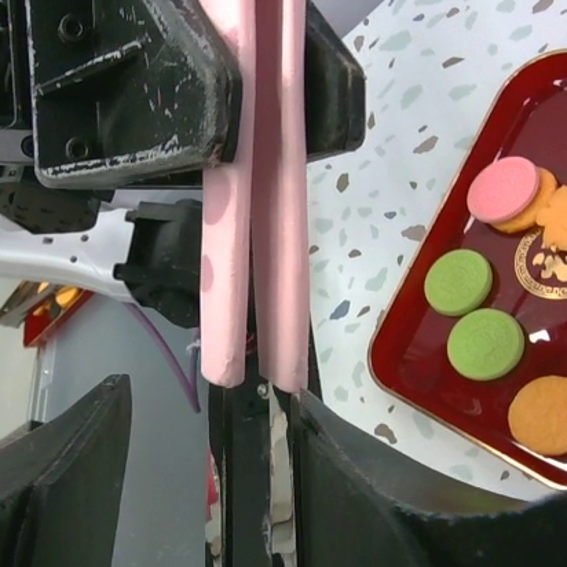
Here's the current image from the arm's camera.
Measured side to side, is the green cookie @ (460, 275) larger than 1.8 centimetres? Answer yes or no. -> yes
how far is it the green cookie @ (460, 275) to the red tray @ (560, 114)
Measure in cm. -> 11.9 centimetres
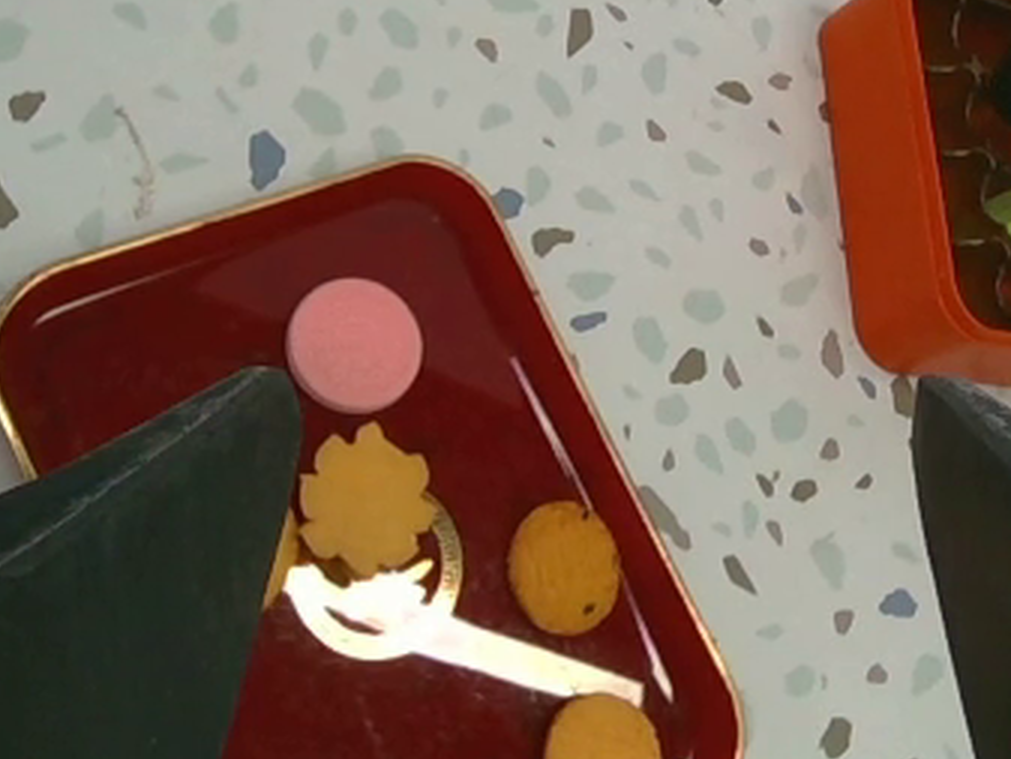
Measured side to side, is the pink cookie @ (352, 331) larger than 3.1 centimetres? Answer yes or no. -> yes
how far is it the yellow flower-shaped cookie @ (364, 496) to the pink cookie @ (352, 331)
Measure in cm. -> 5.5 centimetres
